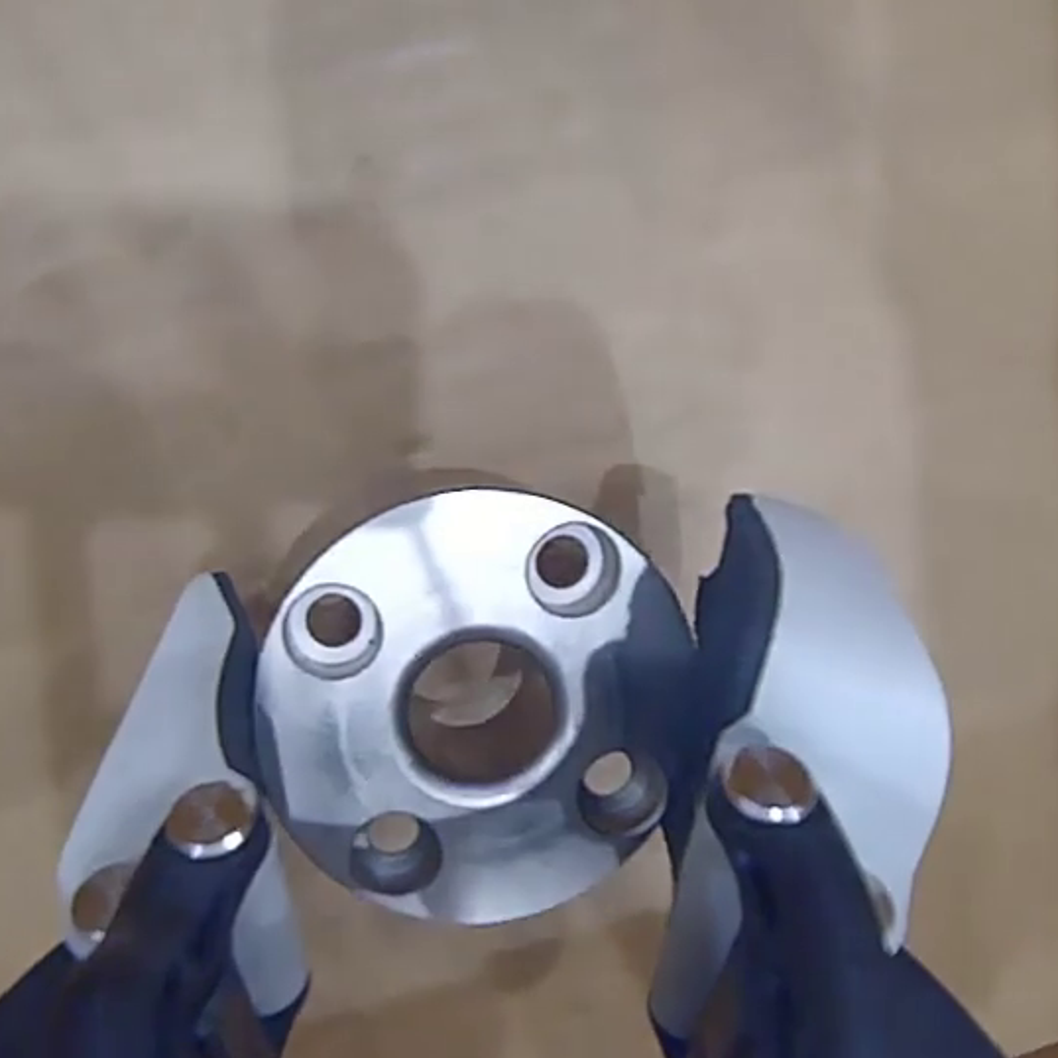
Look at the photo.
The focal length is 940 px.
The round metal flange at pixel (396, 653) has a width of forty-eight millimetres.
